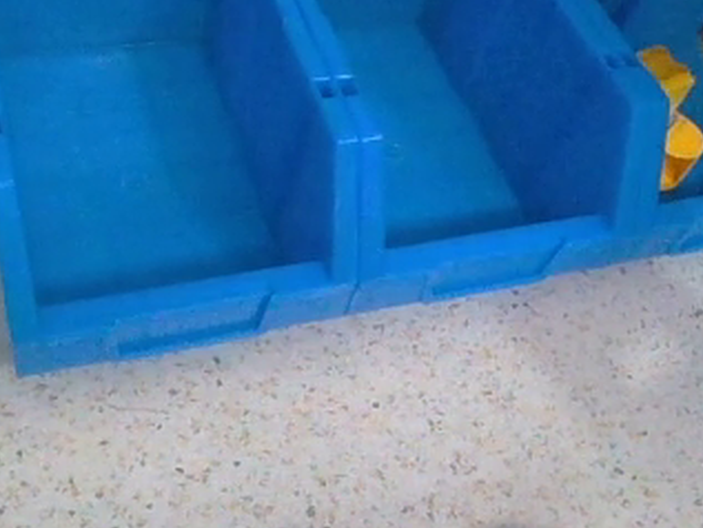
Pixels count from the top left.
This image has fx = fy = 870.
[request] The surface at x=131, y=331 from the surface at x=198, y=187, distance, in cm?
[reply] Best guess: 13.1 centimetres.
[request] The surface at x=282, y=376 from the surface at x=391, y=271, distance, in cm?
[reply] Best guess: 7.7 centimetres.
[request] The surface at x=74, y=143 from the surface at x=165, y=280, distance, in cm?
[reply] Best guess: 10.3 centimetres.
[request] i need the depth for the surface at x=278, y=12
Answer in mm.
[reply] Somewhere near 400 millimetres.
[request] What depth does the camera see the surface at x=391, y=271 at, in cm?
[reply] I'd say 39.3 centimetres.
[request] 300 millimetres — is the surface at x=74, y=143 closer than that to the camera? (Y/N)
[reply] N
